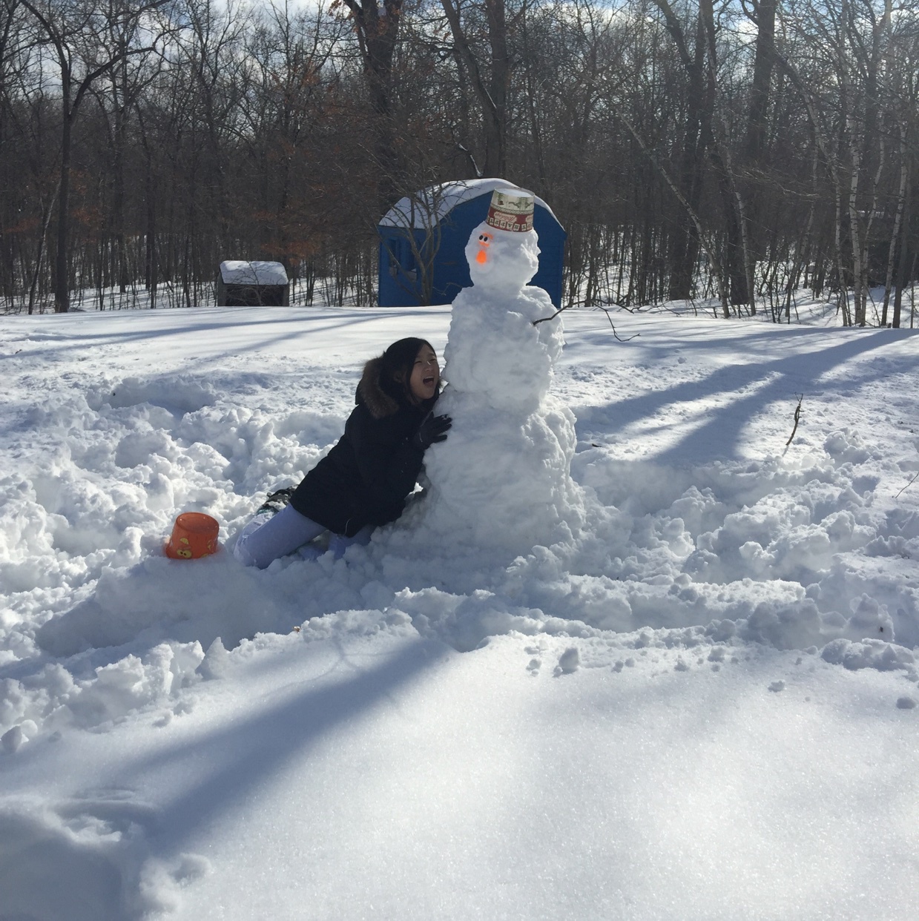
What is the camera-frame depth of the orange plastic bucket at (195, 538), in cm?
324.8
